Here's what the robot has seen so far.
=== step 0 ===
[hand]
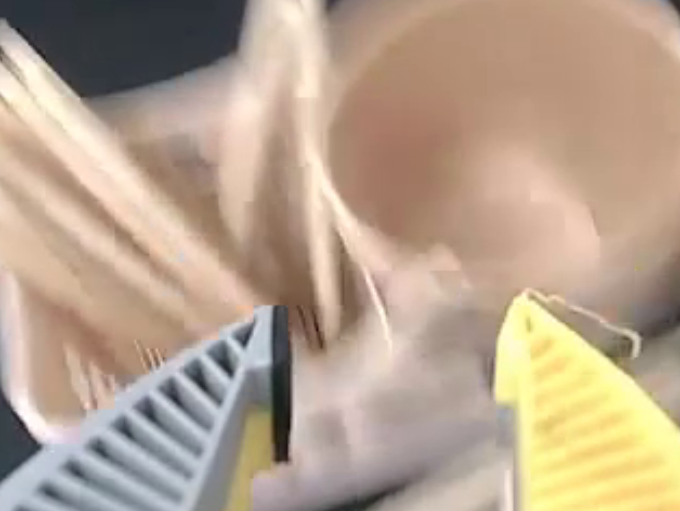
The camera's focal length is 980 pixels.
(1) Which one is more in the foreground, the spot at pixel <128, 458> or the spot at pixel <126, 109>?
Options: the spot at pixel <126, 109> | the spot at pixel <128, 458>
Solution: the spot at pixel <128, 458>
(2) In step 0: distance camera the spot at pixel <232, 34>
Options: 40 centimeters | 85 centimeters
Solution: 40 centimeters
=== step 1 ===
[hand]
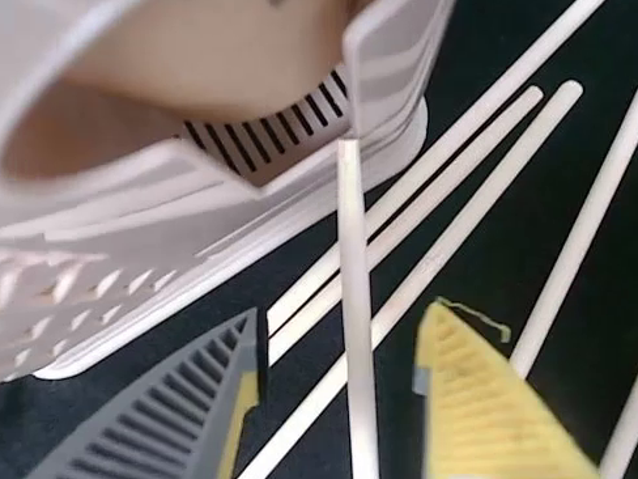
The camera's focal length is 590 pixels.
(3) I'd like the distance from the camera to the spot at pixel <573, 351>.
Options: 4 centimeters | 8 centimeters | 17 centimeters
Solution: 17 centimeters
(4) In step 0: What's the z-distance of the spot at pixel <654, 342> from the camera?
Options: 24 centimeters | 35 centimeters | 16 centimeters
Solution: 35 centimeters
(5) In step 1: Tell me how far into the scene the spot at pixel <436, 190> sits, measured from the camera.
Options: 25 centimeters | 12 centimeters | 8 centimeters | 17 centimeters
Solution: 17 centimeters
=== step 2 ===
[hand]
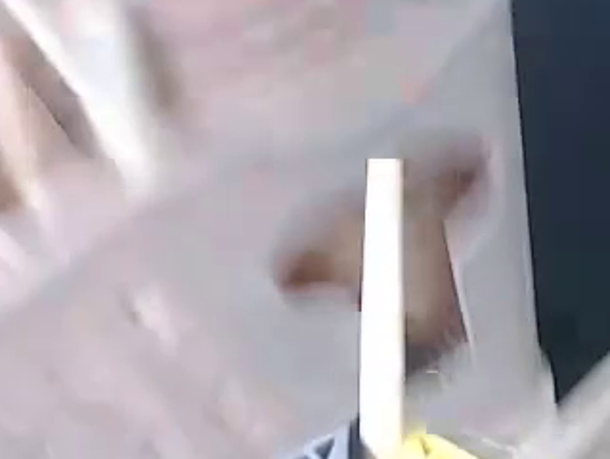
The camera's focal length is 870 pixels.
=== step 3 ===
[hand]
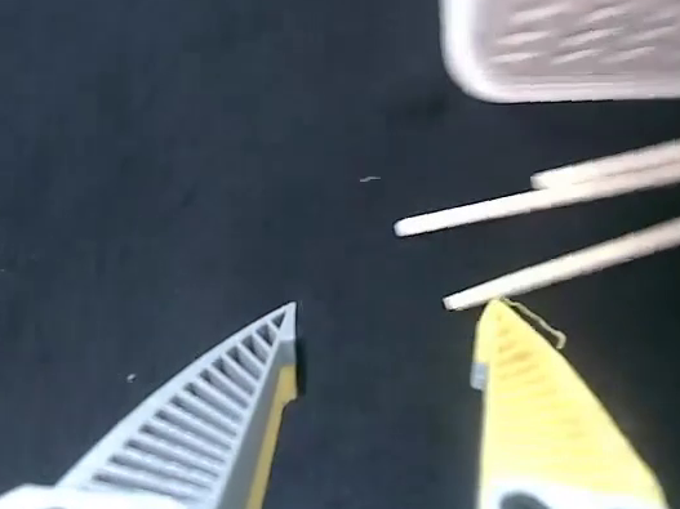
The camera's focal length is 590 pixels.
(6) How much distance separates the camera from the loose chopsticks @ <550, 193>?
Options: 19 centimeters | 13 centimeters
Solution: 19 centimeters
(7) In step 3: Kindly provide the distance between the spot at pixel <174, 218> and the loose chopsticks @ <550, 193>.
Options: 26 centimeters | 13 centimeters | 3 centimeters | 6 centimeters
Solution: 13 centimeters
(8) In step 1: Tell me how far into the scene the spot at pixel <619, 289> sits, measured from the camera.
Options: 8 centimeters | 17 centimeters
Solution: 17 centimeters
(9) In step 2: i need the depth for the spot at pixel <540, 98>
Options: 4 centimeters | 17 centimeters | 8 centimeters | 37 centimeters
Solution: 37 centimeters
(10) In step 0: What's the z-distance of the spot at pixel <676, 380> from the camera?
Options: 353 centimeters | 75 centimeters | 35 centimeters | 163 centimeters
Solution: 35 centimeters
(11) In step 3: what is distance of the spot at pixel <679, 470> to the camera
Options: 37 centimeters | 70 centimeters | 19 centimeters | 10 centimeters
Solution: 19 centimeters
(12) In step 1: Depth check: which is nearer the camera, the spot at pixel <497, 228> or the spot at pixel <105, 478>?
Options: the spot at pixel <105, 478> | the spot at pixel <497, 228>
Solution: the spot at pixel <105, 478>
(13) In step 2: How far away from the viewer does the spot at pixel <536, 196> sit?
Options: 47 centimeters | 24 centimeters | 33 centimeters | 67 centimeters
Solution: 33 centimeters
